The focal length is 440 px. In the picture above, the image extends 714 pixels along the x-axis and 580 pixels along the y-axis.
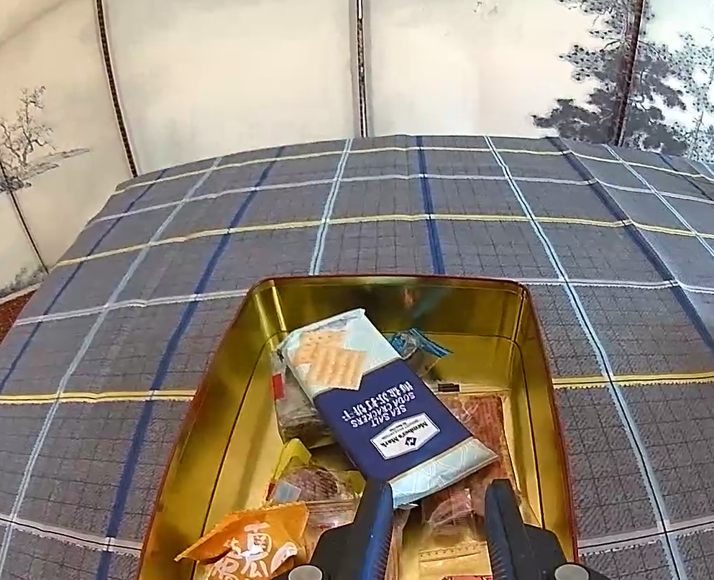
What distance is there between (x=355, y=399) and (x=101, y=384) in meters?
0.22

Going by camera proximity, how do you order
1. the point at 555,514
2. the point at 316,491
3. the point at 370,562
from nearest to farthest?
the point at 370,562 → the point at 555,514 → the point at 316,491

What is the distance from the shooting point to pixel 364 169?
21.86 inches

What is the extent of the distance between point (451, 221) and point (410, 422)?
0.892 feet

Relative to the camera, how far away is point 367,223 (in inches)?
17.14

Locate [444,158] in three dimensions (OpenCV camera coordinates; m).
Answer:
(0.109, -0.180, 0.571)

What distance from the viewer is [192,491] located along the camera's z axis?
0.20 metres

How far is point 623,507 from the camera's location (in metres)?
0.18

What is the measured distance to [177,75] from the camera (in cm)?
74.1

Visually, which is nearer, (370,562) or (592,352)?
(370,562)

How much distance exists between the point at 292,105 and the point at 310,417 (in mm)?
708

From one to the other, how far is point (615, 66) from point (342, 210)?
62.7 centimetres

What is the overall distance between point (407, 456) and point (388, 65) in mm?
731

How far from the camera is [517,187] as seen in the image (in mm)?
488

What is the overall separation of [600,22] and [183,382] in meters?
0.85

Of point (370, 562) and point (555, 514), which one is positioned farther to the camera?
point (555, 514)

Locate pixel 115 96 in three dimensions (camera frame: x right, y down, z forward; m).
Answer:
(-0.510, -0.419, 0.758)

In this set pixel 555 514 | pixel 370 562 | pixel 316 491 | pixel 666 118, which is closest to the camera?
pixel 370 562

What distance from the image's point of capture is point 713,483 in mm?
175

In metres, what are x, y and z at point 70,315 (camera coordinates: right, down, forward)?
(-0.297, 0.008, 0.388)

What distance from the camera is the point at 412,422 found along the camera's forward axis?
0.20 m

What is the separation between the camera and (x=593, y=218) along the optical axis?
42.2 centimetres

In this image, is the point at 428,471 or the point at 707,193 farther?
the point at 707,193
